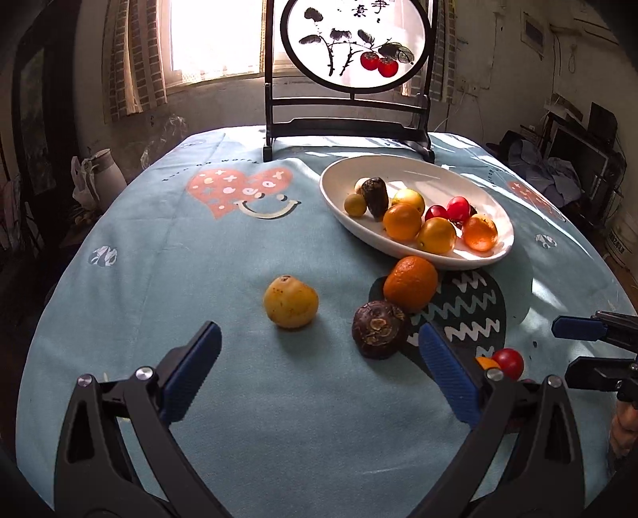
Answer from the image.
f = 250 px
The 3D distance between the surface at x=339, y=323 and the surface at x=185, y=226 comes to 20.3 cm.
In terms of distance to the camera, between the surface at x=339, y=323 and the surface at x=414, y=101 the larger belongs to the surface at x=414, y=101.
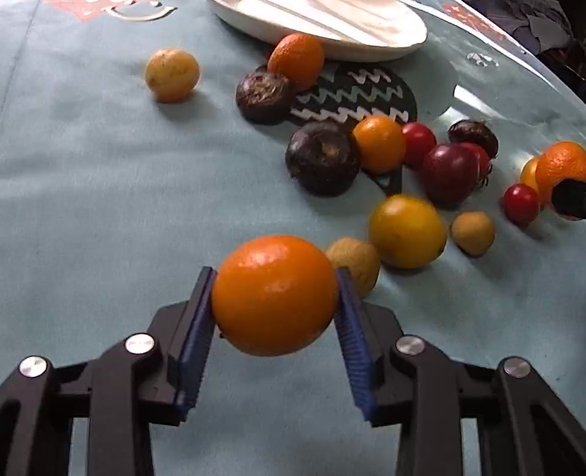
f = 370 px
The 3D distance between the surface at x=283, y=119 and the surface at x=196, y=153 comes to 7.2 cm.
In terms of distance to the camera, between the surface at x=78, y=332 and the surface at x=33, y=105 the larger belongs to the surface at x=33, y=105.
